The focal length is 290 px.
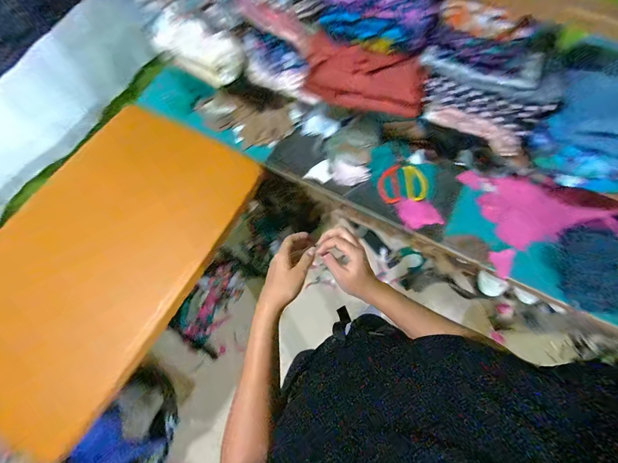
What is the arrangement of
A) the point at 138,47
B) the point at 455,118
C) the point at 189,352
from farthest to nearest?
the point at 189,352, the point at 138,47, the point at 455,118

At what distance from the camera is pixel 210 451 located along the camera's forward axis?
1.176 meters

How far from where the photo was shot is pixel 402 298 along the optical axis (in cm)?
44.2

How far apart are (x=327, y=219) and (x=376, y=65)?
0.930 m

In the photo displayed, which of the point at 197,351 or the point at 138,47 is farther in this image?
the point at 197,351

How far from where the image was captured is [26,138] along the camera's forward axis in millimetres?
843

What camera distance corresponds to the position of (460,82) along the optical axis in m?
0.499

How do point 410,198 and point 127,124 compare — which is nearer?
point 410,198

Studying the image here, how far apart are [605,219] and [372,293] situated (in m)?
0.717

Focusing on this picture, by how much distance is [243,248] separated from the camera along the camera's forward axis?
140.0 centimetres

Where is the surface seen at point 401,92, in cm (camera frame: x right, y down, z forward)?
(17.3, -26.1, 54.1)

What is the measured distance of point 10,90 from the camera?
0.775 meters

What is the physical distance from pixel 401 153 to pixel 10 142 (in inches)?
44.05

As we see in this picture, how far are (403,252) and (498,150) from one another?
853mm

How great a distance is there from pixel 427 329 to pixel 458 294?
97.4cm

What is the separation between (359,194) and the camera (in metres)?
0.790

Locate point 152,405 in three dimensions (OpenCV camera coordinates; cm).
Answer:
(-57.0, 63.4, 103.6)

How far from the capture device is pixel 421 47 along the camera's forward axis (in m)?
0.481

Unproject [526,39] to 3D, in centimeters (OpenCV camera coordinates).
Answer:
(32.1, -28.3, 42.6)

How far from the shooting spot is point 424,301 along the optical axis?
1301 mm

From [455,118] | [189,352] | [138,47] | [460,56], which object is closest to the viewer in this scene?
[460,56]

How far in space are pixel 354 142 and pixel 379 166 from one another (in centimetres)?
11.5

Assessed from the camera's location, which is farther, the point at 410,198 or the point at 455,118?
the point at 410,198
